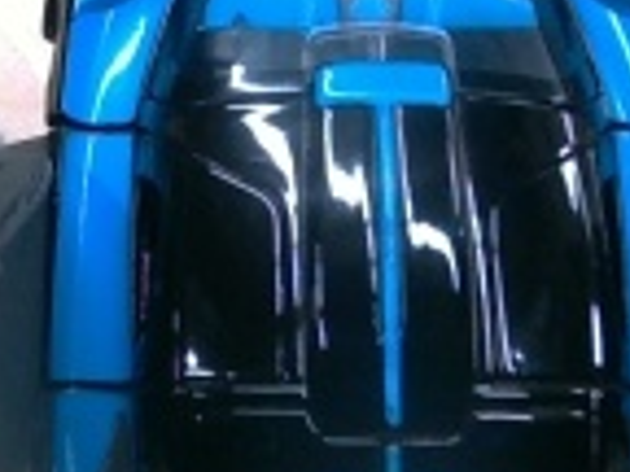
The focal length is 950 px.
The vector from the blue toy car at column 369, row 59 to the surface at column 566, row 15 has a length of 2 cm.
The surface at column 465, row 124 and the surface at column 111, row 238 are 3 cm apart.
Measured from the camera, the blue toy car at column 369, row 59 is 8 cm away.
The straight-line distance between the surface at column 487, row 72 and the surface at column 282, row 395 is 3 cm.
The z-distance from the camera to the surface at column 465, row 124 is 8 cm.
